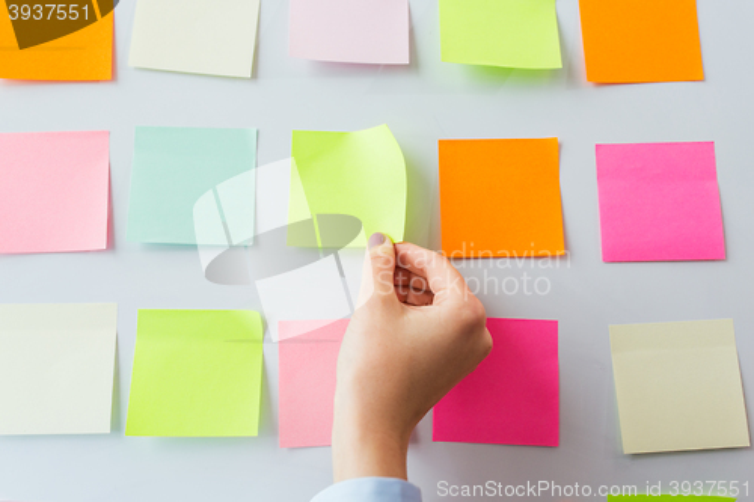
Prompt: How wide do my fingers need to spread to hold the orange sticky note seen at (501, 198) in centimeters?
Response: 8.0cm.

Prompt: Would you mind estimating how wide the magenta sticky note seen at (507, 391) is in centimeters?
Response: 6.3cm.

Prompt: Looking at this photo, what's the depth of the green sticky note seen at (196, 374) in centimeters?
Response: 35.6cm.

